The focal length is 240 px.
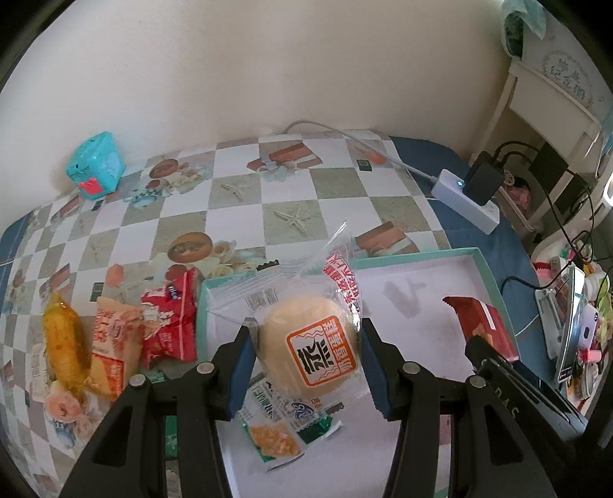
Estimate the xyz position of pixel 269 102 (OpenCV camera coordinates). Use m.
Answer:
(-0.055, -0.246, 0.296)

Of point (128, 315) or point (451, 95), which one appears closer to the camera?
point (128, 315)

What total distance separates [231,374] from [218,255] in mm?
170

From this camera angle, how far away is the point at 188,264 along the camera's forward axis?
0.219 metres

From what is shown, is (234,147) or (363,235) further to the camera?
(234,147)

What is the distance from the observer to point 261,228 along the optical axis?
246 millimetres

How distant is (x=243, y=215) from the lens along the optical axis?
25.3 centimetres

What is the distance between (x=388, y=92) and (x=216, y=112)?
282 mm

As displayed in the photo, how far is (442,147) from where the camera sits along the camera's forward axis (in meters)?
0.390

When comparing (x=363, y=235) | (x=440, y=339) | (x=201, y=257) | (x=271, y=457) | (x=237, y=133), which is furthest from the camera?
(x=237, y=133)

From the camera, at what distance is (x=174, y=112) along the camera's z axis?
0.264 meters

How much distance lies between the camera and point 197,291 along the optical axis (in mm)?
168

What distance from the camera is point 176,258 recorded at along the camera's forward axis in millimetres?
221

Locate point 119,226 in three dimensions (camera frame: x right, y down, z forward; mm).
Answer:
(-247, -49, 239)

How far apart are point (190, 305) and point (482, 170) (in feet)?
1.152

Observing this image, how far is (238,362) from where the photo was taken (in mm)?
83

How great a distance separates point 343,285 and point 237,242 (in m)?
0.157

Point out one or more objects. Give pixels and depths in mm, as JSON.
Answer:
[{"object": "wrapped bun", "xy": [310, 345], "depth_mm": 100}, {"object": "green-and-orange packet", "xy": [284, 433], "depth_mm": 126}, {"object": "checked tablecloth", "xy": [238, 192], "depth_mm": 272}]
